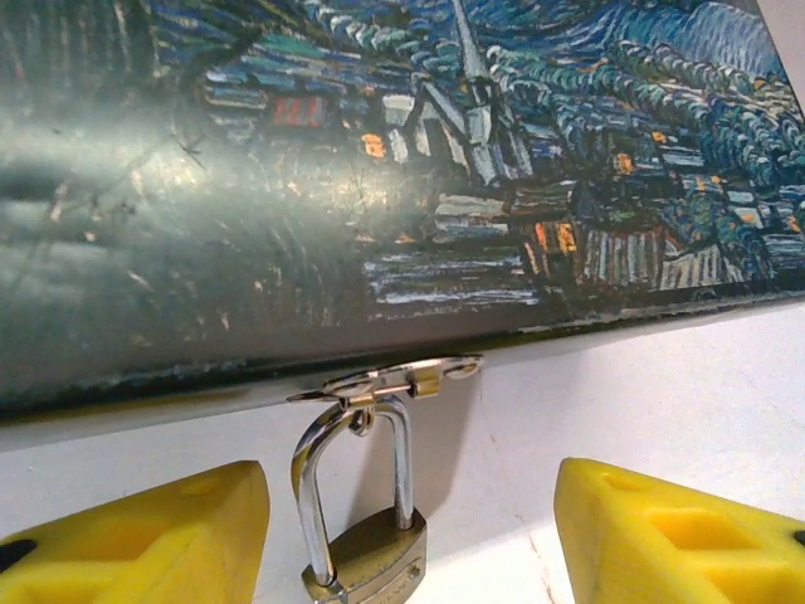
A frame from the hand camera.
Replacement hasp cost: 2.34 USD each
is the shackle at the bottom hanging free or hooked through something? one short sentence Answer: It's hooked through a small metal loop.
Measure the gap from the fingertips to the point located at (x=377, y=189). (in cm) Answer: ~5.8 centimetres
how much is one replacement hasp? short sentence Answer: One replacement hasp costs 2.34 USD.
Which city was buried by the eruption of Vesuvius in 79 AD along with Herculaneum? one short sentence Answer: Pompeii was buried along with Herculaneum.
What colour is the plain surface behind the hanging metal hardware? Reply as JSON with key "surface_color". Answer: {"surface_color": "white"}
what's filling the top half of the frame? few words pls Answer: Swirly painting of a village
